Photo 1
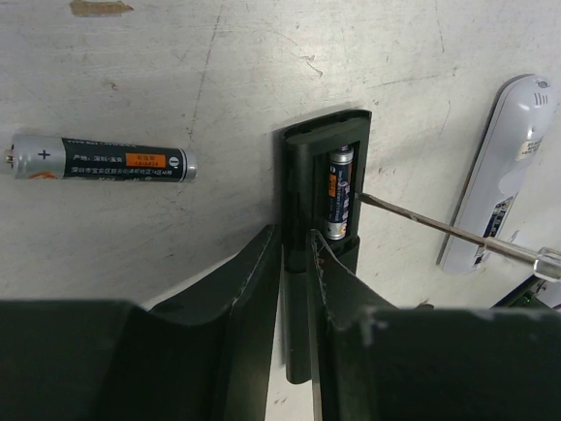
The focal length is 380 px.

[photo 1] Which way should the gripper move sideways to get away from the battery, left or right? Right.
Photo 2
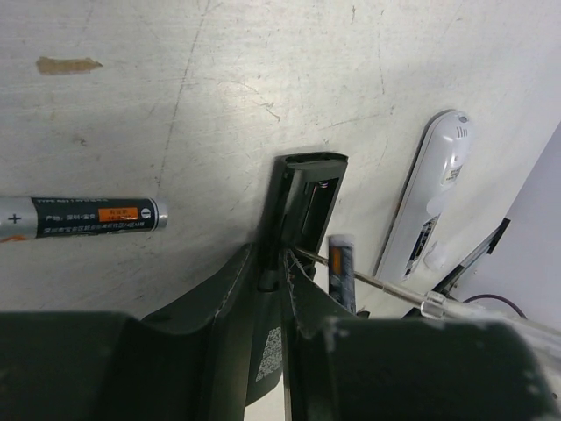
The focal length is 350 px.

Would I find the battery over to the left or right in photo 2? Left.
